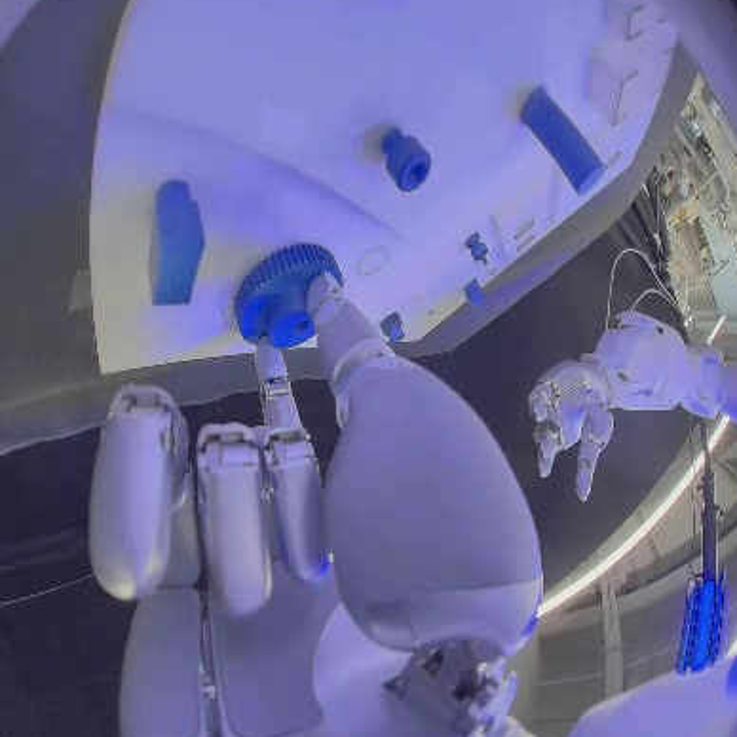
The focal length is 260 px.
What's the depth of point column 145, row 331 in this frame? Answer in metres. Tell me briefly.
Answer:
Relative to the camera, point column 145, row 331 sits at a depth of 0.092 m.
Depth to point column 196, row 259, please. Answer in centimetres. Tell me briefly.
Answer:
The range from the camera to point column 196, row 259 is 5.8 cm.
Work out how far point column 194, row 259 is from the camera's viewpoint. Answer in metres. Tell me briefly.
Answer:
The depth of point column 194, row 259 is 0.058 m.
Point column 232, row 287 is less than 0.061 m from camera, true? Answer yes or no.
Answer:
no
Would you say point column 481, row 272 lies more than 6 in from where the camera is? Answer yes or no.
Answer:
yes
